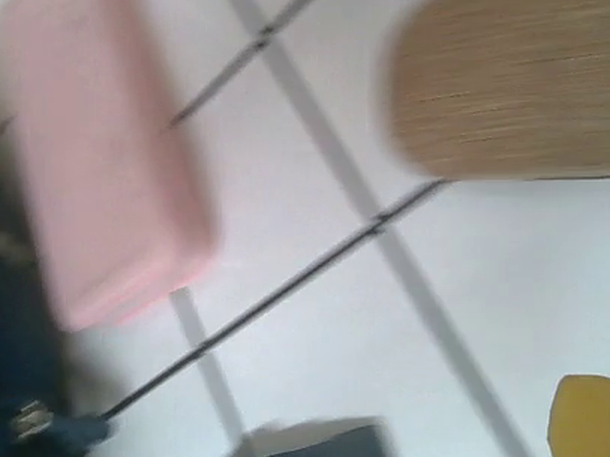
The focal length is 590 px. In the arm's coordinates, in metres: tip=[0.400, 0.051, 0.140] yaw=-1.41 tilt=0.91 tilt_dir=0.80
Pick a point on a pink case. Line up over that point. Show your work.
Pink case: at (104, 158)
Going straight down, the gripper lands at: (495, 363)
Offset right in the picture ≈ -0.161 m
Offset up in the picture ≈ 0.092 m
Picture right, in the arm's axes = (cos(yaw), sin(yaw)) = (cos(-1.41), sin(-1.41)) = (0.160, -0.987)
Picture up, in the arm's axes = (-sin(yaw), cos(yaw)) = (0.987, 0.160)
Move = offset right × picture right + offset up × picture up = -0.161 × (0.160, -0.987) + 0.092 × (0.987, 0.160) = (0.065, 0.174) m
Target = tip + move = (0.400, 0.051) + (0.065, 0.174) = (0.465, 0.225) m
Length of the move = √(0.065² + 0.174²) = 0.186 m
Lined up to begin with (within 0.02 m)? 0.186 ≥ 0.02, so no
